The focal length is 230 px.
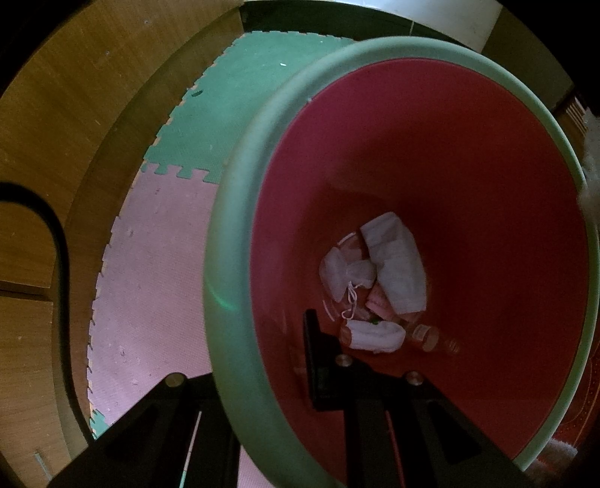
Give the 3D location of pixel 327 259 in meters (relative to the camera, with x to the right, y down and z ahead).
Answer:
(0.031, 0.004, 0.201)

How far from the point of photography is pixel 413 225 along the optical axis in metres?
0.204

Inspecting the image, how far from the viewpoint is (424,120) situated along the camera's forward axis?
115 millimetres

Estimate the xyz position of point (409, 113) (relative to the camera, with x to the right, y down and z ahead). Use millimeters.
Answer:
(74, -89, 111)

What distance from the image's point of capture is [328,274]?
0.199 m

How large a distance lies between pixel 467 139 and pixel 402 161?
0.058 m

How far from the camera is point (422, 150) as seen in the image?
140 mm

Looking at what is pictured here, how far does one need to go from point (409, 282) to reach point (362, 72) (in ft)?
0.548

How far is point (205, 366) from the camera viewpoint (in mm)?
223

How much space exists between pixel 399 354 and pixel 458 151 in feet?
0.604

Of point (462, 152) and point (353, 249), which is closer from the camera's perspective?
point (462, 152)

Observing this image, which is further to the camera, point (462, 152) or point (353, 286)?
point (353, 286)

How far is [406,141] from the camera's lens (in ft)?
0.441

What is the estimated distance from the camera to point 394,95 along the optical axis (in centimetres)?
10.0

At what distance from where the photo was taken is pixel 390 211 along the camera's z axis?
200 mm

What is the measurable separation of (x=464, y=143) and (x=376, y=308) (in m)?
0.157

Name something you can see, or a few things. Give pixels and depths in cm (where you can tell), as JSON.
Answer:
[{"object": "rolled white wad", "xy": [375, 336], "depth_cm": 17.7}, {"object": "small orange-labelled bottle", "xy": [428, 336]}]
